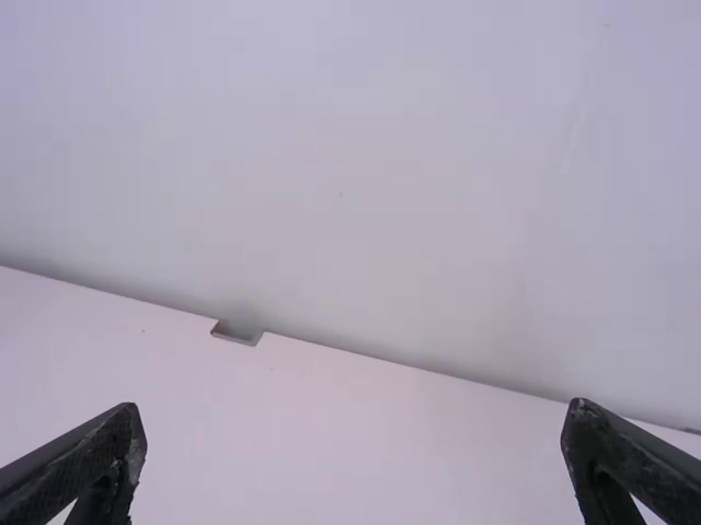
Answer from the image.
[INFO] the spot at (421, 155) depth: 0.432 m
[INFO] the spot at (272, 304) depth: 0.579 m
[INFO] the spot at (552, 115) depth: 0.386 m
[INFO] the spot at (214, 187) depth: 0.508 m
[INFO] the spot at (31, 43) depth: 0.472 m
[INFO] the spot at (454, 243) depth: 0.471 m
